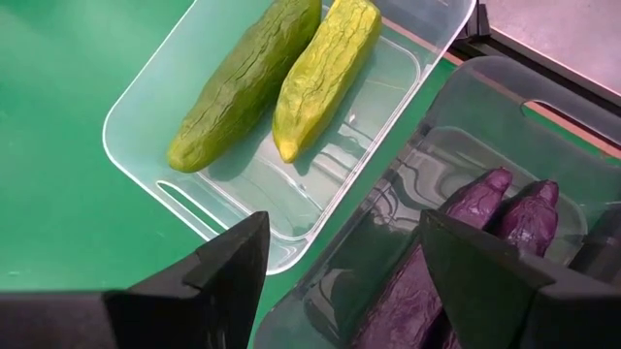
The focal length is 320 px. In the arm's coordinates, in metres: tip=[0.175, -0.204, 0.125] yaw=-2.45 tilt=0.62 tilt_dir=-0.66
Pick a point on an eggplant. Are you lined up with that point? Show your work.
Eggplant: pixel (402, 316)
Spot straight below the gripper: (349, 238)
Error right in the picture ≈ 0.030 m
Error up in the picture ≈ -0.044 m
Picture right, in the arm's axes = (cos(yaw), sin(yaw)) = (cos(-2.45), sin(-2.45)) = (-0.770, -0.638)
Picture up, in the arm's axes = (-sin(yaw), cos(yaw)) = (0.638, -0.770)
Move = error right × picture right + error up × picture up = 0.030 × (-0.770, -0.638) + (-0.044) × (0.638, -0.770) = (-0.051, 0.015) m
New position = tip + move = (0.175, -0.204) + (-0.051, 0.015) = (0.124, -0.189) m
Length of the move = √((-0.051)² + 0.015²) = 0.053 m
Lined up (within 0.02 m)? 0.053 ≥ 0.02, so no
